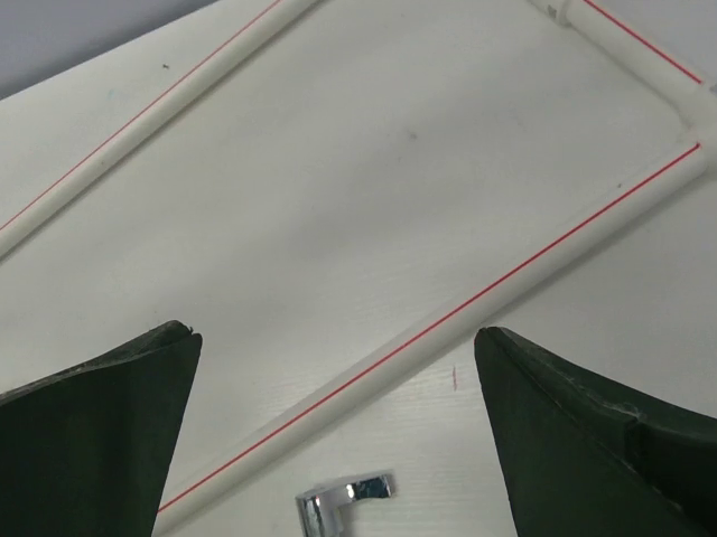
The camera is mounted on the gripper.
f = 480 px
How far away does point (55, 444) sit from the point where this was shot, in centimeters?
7.1 cm
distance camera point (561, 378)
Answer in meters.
0.094 m
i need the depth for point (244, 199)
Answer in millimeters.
465 mm
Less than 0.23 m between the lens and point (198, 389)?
no
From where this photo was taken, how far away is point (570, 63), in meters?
0.393 m
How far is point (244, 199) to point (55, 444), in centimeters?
41.0 cm
